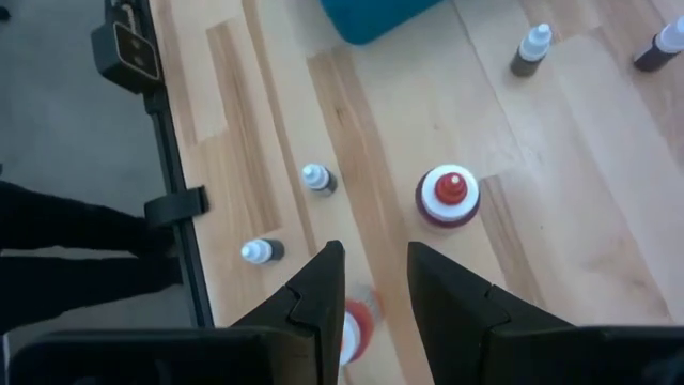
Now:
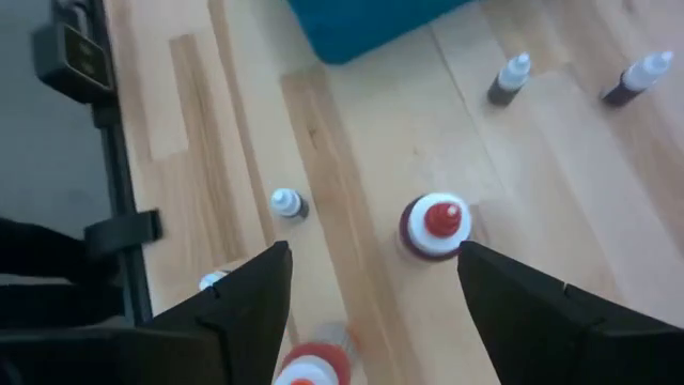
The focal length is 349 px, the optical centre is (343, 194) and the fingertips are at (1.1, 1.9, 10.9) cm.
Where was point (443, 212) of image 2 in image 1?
[449, 183]
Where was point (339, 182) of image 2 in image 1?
[364, 157]
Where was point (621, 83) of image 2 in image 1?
[654, 47]
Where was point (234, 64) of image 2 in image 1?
[265, 49]
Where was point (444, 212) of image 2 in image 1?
[449, 183]
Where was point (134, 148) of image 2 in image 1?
[181, 131]
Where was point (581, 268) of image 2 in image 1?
[597, 235]
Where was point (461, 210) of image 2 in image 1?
[466, 181]
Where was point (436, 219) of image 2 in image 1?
[444, 190]
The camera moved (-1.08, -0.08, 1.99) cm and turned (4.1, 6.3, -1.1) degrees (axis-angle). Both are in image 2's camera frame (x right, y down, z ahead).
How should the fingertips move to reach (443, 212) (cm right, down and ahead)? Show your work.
Match in image 1: (449, 183)
Lens distortion: small
With the camera's turn undone = (449, 183) rotated by (-4.1, -6.3, 1.1) degrees = (408, 210)
Parallax in x = 408 - 443 = -35 px
Pixels from centre = 408 - 343 = 65 px
Depth = (focal length × move right - pixels from centre × move ahead) / parallax = (349 × (-1.08) - 65 × 1.99) / (-35) = (-376.92 - 129.35) / (-35) = -506.27 / (-35) = 14.5 cm
Right of the camera = (x - centre x) × depth / focal length = (443 - 343) × 14.5 / 349 = 4.2 cm
Down from the camera = (y - centre y) × depth / focal length = (212 - 194) × 14.5 / 349 = 0.7 cm
Offset = (right, down, depth) - fingertips = (4.2, 0.7, 14.5) - (1.1, 1.9, 10.9) = (3.1, -1.2, 3.6) cm
Between the fingers? no
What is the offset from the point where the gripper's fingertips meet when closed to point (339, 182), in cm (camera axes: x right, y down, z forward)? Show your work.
Match in image 1: (364, 157)
Lens distortion: small
With the camera's turn undone = (364, 157) rotated by (-4.1, -6.3, 1.1) degrees = (326, 182)
Parallax in x = 326 - 339 = -13 px
Pixels from centre = 326 - 343 = -17 px
Depth = (focal length × move right - pixels from centre × move ahead) / parallax = (349 × (-1.08) - (-17) × 1.99) / (-13) = (-376.92 - (-33.83)) / (-13) = -343.09 / (-13) = 26.4 cm
Right of the camera = (x - centre x) × depth / focal length = (339 - 343) × 26.4 / 349 = -0.3 cm
Down from the camera = (y - centre y) × depth / focal length = (182 - 194) × 26.4 / 349 = -0.9 cm
Offset = (right, down, depth) - fingertips = (-0.3, -0.9, 26.4) - (1.1, 1.9, 10.9) = (-1.4, -2.8, 15.5) cm
Between the fingers? no
